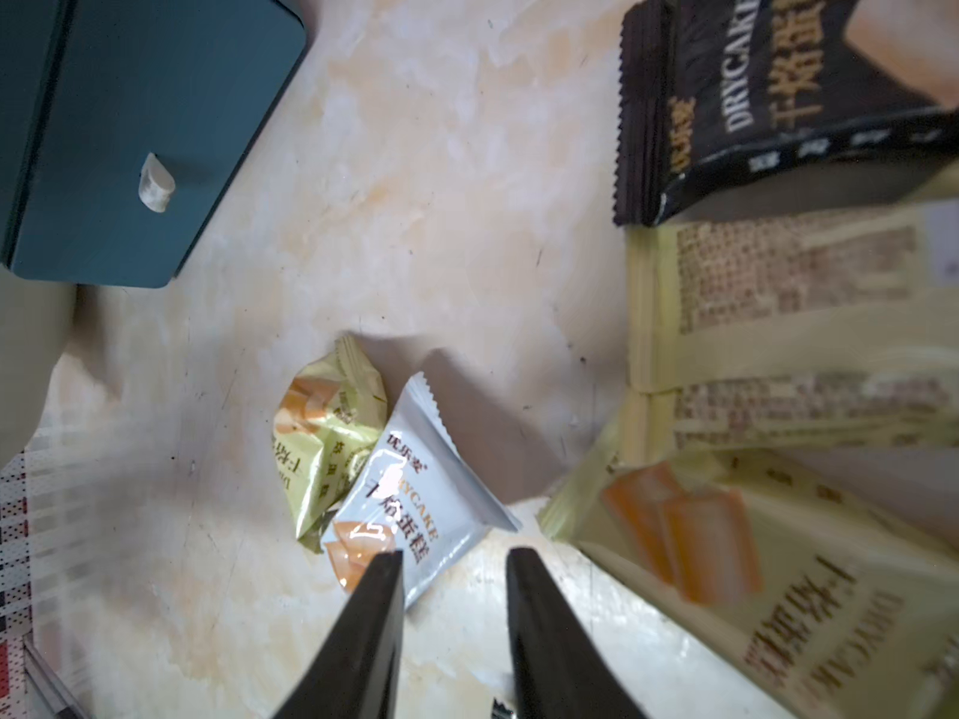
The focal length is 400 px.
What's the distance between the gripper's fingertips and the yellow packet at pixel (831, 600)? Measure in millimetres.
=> 75 mm
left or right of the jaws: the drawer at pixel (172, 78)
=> left
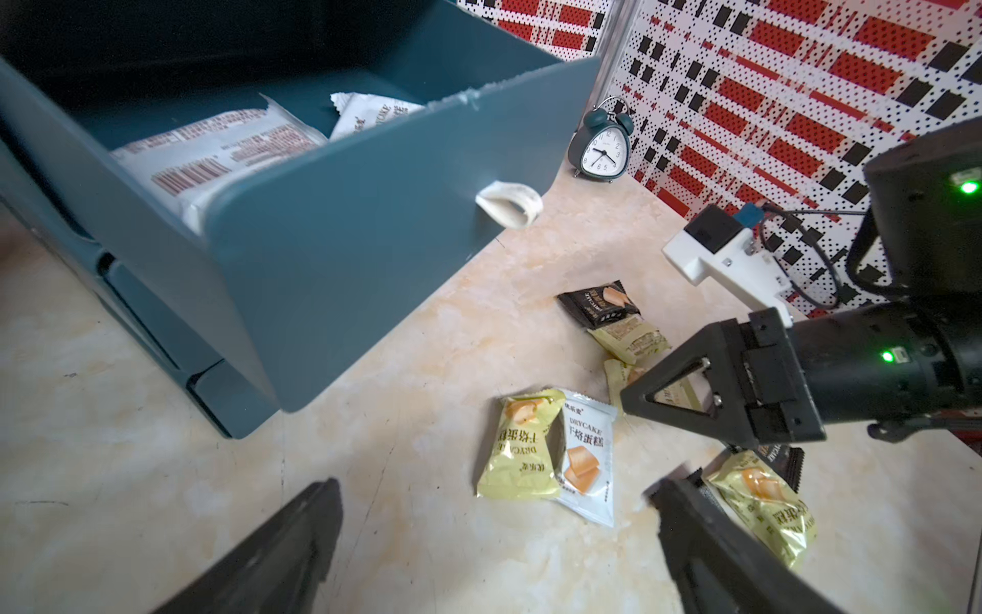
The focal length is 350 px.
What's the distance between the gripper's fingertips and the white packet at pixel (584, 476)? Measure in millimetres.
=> 194 mm
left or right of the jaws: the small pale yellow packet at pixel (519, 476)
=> right
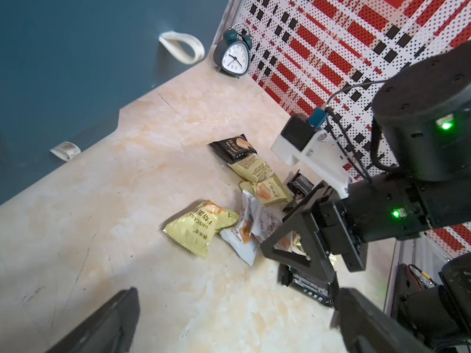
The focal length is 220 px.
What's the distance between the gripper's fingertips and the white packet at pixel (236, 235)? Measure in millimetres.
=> 173 mm
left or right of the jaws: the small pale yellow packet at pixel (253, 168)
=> right
